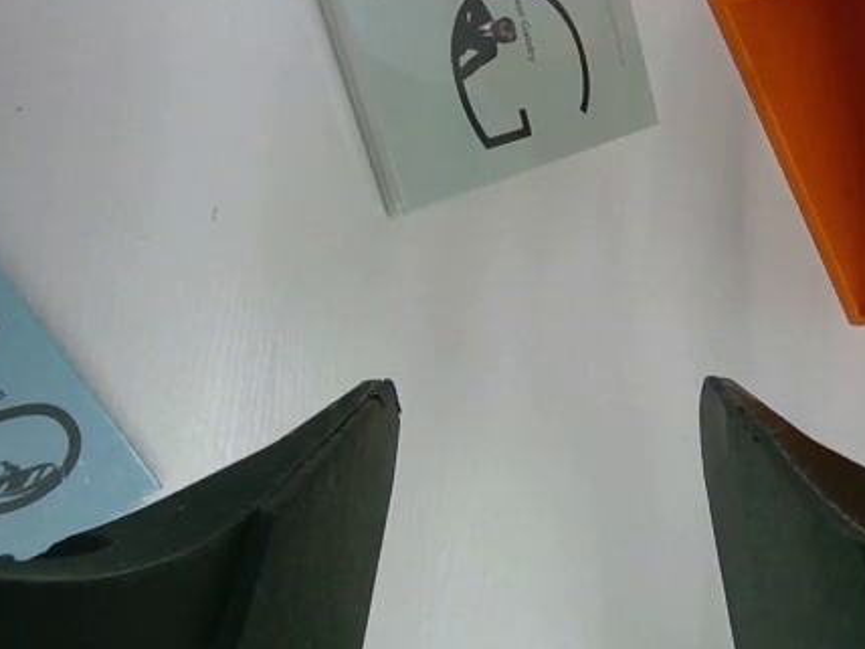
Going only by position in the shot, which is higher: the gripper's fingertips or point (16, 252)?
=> Point (16, 252) is higher in the shot.
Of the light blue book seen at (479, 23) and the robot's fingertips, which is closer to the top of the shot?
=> The light blue book seen at (479, 23) is nearer the top of the shot than the robot's fingertips.
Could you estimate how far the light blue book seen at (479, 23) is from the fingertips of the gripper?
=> 343 millimetres from the fingertips.
